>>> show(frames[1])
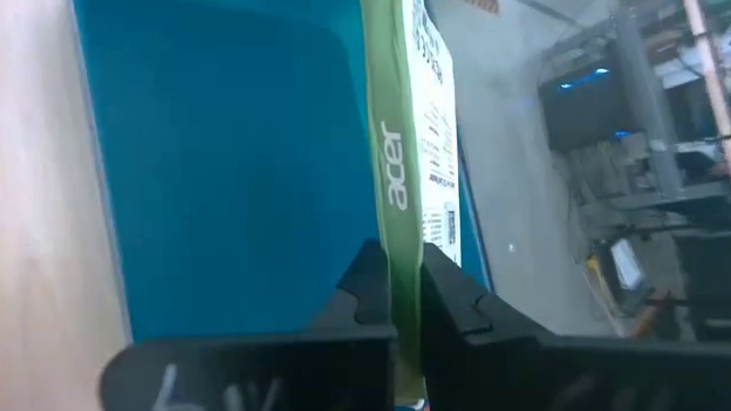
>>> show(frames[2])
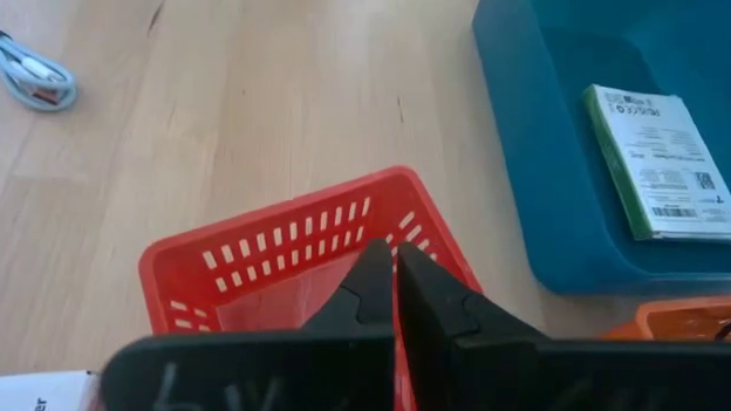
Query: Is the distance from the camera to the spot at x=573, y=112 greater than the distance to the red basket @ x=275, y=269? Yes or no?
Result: Yes.
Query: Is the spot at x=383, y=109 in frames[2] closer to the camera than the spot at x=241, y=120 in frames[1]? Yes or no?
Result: No.
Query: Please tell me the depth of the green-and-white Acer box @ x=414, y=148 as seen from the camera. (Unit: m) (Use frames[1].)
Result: 0.095 m.
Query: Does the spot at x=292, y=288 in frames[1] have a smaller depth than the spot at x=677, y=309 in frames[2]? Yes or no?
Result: No.
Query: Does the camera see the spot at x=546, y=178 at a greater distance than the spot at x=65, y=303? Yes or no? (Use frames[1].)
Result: Yes.
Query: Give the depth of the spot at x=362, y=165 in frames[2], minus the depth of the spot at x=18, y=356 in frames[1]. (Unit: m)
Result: 0.087 m.
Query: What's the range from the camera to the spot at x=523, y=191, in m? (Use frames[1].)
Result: 2.197 m.
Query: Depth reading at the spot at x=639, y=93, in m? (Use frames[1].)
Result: 2.307 m.
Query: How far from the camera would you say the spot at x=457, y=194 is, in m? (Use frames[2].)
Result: 0.235 m.
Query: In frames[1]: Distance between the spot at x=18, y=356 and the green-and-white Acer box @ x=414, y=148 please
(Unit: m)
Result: 0.167 m.
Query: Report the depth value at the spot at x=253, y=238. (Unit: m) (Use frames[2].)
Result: 0.151 m.
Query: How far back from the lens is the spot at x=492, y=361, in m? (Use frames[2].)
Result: 0.050 m.
